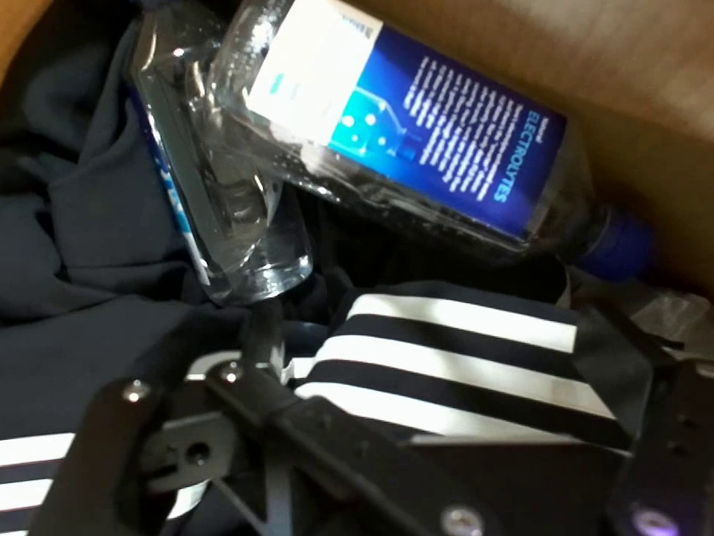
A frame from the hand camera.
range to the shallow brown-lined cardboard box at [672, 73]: 15cm.
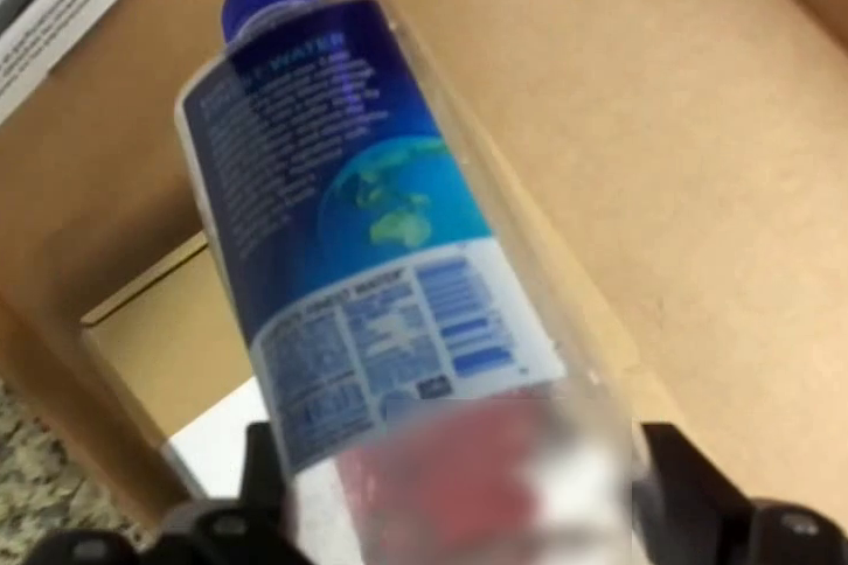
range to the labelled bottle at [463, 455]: 14cm.
